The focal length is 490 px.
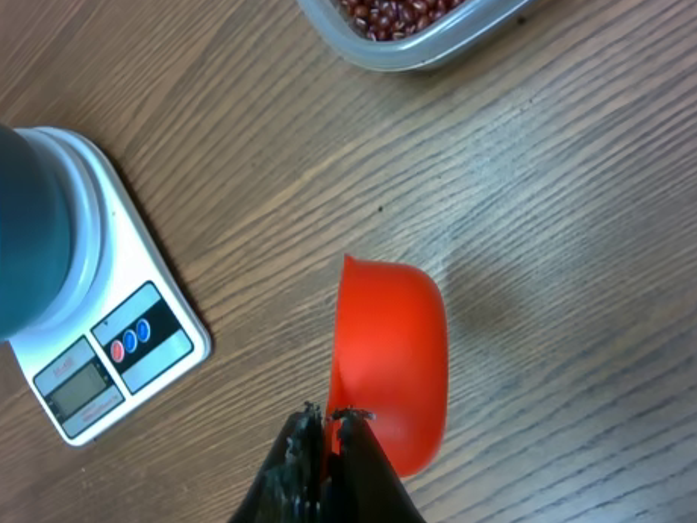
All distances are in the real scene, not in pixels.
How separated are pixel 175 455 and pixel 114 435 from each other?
0.057m

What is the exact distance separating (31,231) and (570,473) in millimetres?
324

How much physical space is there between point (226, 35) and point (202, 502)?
0.318 m

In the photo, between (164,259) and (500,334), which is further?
(164,259)

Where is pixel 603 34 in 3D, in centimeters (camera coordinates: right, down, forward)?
(12.6, -11.3, 24.4)

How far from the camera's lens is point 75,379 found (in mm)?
353

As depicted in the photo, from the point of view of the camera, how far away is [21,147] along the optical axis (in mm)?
292

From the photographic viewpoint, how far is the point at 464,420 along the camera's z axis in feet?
0.900

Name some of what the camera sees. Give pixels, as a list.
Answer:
- empty red scoop (390, 361)

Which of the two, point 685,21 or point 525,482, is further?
point 525,482

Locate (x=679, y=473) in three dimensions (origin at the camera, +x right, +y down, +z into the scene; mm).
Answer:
(160, 102, 238)

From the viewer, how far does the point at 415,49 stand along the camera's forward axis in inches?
8.11

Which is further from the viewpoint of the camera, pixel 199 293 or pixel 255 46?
pixel 199 293

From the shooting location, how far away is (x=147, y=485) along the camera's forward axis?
35.7 centimetres

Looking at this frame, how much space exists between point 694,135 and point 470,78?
0.363 ft

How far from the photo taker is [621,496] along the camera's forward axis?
0.812ft

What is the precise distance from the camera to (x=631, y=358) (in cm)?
24.4

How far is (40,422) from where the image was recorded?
396 millimetres
